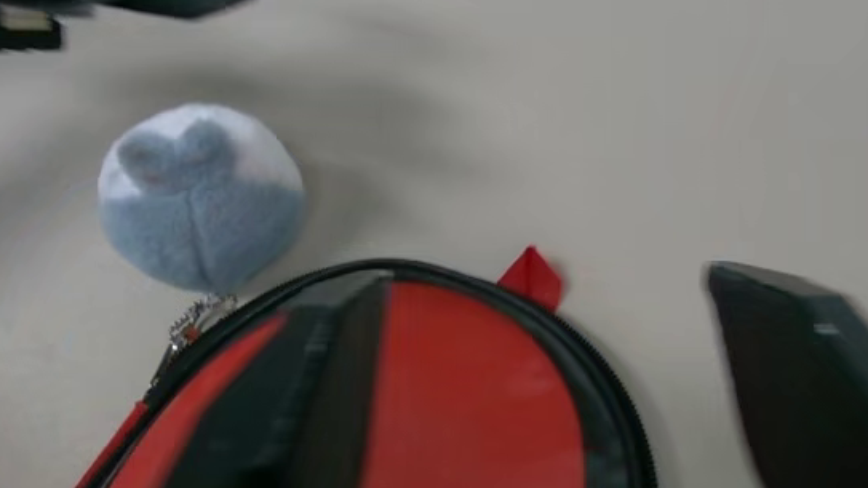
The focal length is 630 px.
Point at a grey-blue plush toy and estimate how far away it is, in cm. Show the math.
Pixel: (199, 184)
Endpoints: (124, 256), (274, 136)
Size in pixels = sqrt((274 - 124)^2 + (256 - 136)^2) = 192 px
Real size ≈ 7.2 cm
Depth = focal length * real size / size in pixels = 630 * 7.2 / 192 = 23.6 cm
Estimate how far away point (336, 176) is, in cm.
29.9
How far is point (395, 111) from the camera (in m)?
0.33
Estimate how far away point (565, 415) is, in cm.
19.9
